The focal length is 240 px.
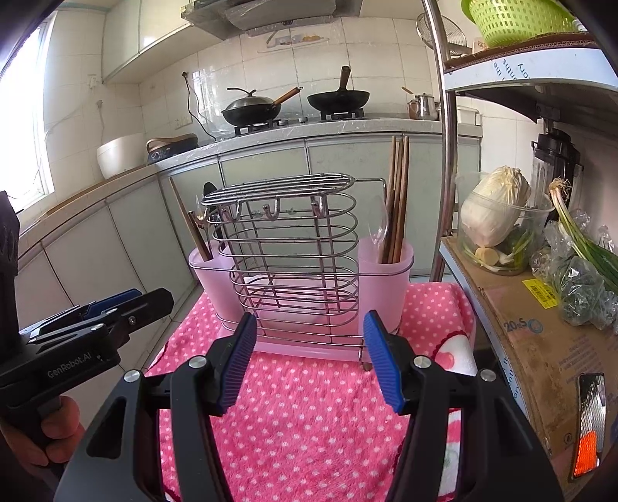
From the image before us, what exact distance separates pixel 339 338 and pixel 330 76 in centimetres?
147.1

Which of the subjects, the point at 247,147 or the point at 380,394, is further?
the point at 247,147

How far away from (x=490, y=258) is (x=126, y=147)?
159.0cm

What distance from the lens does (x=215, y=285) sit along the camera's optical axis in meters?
0.293

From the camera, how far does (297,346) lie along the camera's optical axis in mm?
303

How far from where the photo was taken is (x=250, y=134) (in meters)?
0.872

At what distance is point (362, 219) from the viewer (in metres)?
1.025

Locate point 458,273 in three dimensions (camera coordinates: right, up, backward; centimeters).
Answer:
(30.6, -3.9, -42.2)

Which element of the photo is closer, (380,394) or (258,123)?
(380,394)

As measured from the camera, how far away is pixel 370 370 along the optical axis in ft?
0.953

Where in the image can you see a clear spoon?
[379,228]

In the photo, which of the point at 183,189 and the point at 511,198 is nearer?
the point at 511,198

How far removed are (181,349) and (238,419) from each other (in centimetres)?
17.7

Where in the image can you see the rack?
[297,263]

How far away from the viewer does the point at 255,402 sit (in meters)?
0.265

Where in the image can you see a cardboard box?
(532,340)

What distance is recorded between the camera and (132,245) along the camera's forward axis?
0.850m

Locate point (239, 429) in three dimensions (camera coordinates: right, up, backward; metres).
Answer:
(-0.088, -0.220, -0.230)

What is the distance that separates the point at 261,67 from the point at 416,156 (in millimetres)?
1121

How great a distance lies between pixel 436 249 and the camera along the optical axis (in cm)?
55.2
